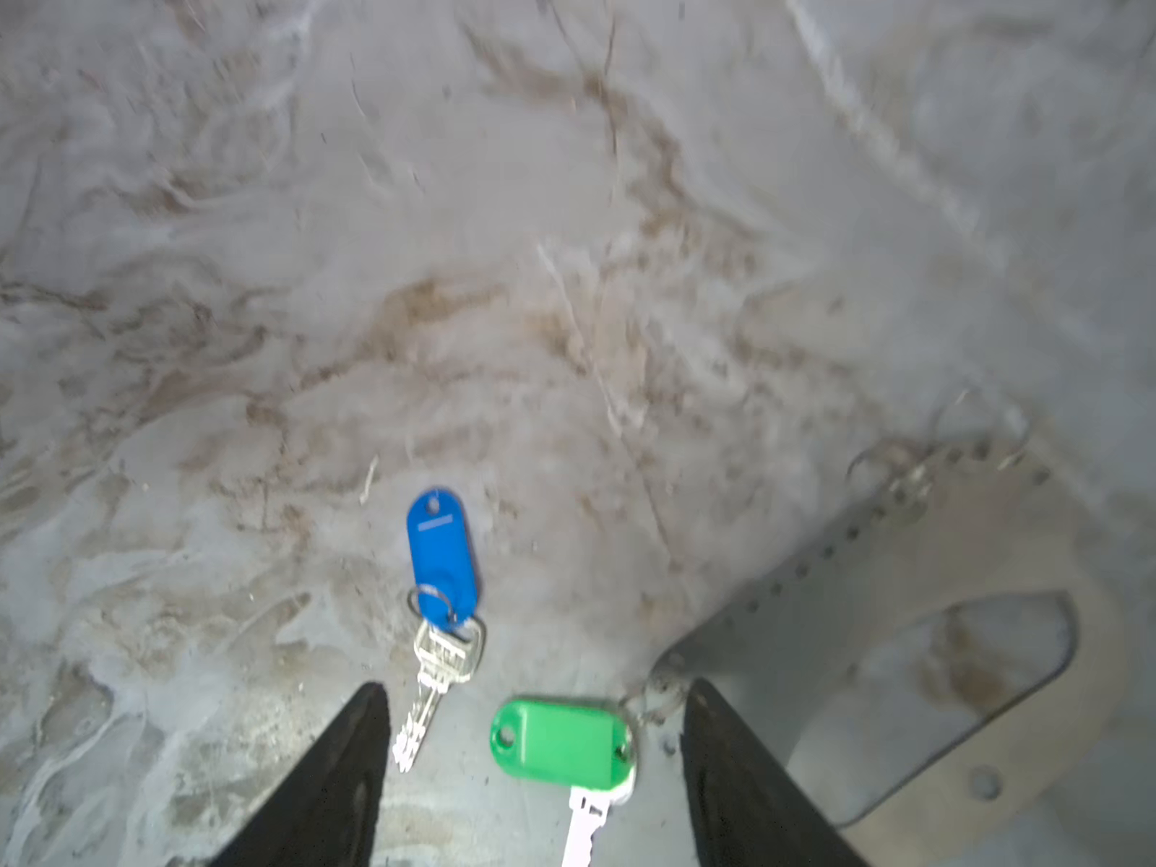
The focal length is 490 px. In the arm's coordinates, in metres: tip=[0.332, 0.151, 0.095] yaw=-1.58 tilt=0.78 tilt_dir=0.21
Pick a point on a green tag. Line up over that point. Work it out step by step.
Green tag: pixel (568, 745)
Spot straight below the gripper: (579, 652)
Offset right in the picture ≈ -0.004 m
Offset up in the picture ≈ -0.026 m
Picture right, in the arm's axes = (cos(yaw), sin(yaw)) = (cos(-1.58), sin(-1.58)) = (-0.009, -1.000)
Picture up, in the arm's axes = (-sin(yaw), cos(yaw)) = (1.000, -0.009)
Move = offset right × picture right + offset up × picture up = -0.004 × (-0.009, -1.000) + (-0.026) × (1.000, -0.009) = (-0.026, 0.004) m
Goal = tip + move = (0.332, 0.151) + (-0.026, 0.004) = (0.306, 0.155) m
Length of the move = √((-0.026)² + 0.004²) = 0.026 m
Lined up already (within 0.02 m)? 0.026 ≥ 0.02, so no
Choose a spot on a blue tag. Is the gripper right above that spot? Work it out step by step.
Blue tag: pixel (442, 561)
Spot straight below the gripper: (579, 652)
Offset right in the picture ≈ -0.050 m
Offset up in the picture ≈ 0.030 m
Picture right, in the arm's axes = (cos(yaw), sin(yaw)) = (cos(-1.58), sin(-1.58)) = (-0.009, -1.000)
Picture up, in the arm's axes = (-sin(yaw), cos(yaw)) = (1.000, -0.009)
Move = offset right × picture right + offset up × picture up = -0.050 × (-0.009, -1.000) + 0.030 × (1.000, -0.009) = (0.030, 0.050) m
Goal = tip + move = (0.332, 0.151) + (0.030, 0.050) = (0.362, 0.201) m
Length of the move = √(0.030² + 0.050²) = 0.058 m
Lined up (within 0.02 m)? 0.058 ≥ 0.02, so no
